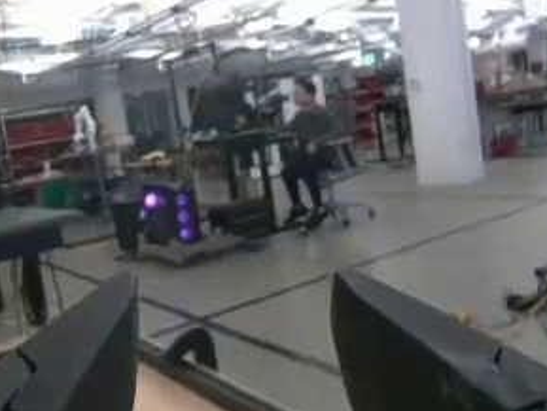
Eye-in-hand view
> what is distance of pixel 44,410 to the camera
Estimated at 6 centimetres.
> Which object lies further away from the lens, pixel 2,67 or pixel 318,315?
The more distant is pixel 2,67.
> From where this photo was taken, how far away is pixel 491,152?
Pixel 491,152 sits about 621 centimetres away.
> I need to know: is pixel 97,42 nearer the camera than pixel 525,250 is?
Nope.
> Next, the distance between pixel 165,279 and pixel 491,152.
Roughly 352 centimetres.
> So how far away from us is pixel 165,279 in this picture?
About 436 centimetres.
